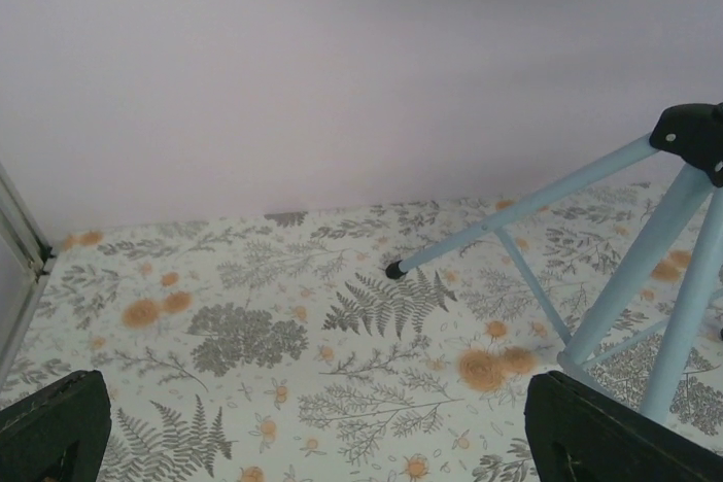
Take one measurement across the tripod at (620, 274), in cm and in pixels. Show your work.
Physical size: about 14.2 cm
Edge pixels: (566, 177), (679, 379)
Apparent size = sqrt((679 - 566)^2 + (379 - 177)^2) = 231 px
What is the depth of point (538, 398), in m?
0.090
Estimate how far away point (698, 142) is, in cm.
24.3
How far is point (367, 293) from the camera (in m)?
0.511
